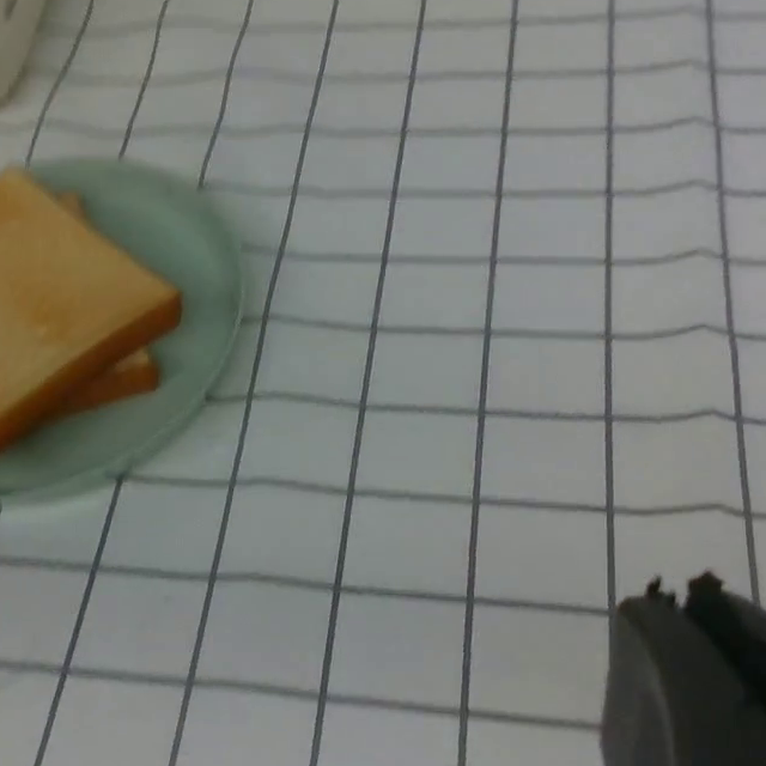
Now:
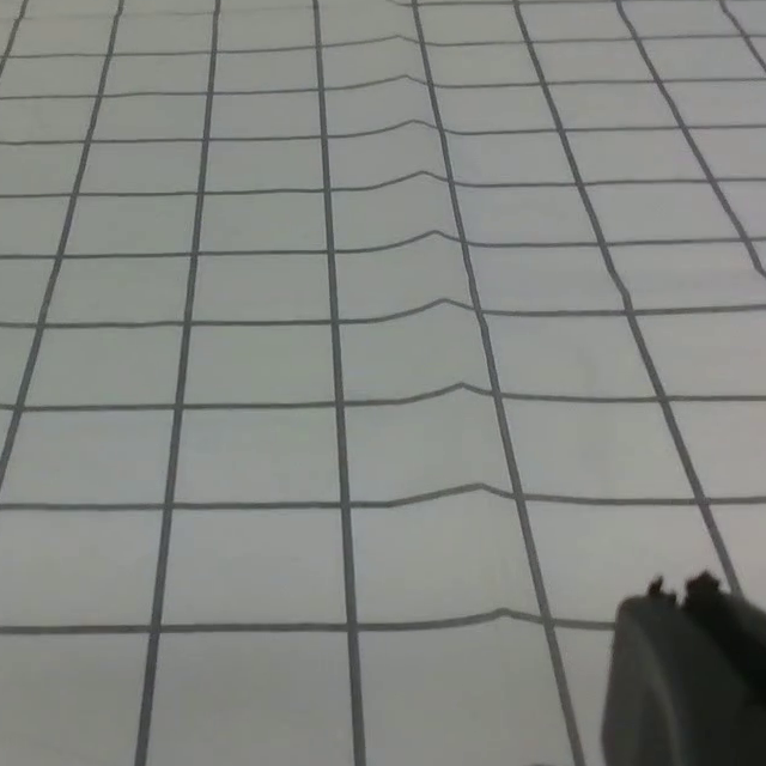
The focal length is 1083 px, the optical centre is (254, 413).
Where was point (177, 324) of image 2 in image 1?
[480, 333]
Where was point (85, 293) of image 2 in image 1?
[407, 299]
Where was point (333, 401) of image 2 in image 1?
[603, 415]
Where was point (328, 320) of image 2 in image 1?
[602, 335]
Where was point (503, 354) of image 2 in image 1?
[747, 381]
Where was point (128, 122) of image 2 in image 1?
[437, 110]
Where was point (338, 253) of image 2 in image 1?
[614, 264]
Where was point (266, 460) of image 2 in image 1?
[550, 466]
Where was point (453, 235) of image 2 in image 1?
[716, 251]
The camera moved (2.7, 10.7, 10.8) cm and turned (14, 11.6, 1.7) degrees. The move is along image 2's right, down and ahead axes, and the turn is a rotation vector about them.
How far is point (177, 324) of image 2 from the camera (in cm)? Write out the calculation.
Same point in image 1: (480, 333)
Lens distortion: small
Corrected for the turn = (480, 333) rotated by (-14, -11.6, -1.7) degrees = (259, 596)
Parallax in y = 596 - 324 = 272 px
Pixels from centre = 596 - 413 = 183 px
Depth = (focal length * move down - pixels from centre * move ahead) / parallax = (1083 * 10.7 - 183 * 10.8) / 272 = (11588.1 - 1976.4) / 272 = 9611.7 / 272 = 35.3 cm
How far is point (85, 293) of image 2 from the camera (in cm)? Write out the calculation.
Same point in image 1: (407, 299)
Lens distortion: small
Corrected for the turn = (407, 299) rotated by (-14, -11.6, -1.7) degrees = (186, 565)
Parallax in y = 565 - 293 = 272 px
Pixels from centre = 565 - 413 = 152 px
Depth = (focal length * move down - pixels from centre * move ahead) / parallax = (1083 * 10.7 - 152 * 10.8) / 272 = (11588.1 - 1641.6) / 272 = 9946.5 / 272 = 36.6 cm
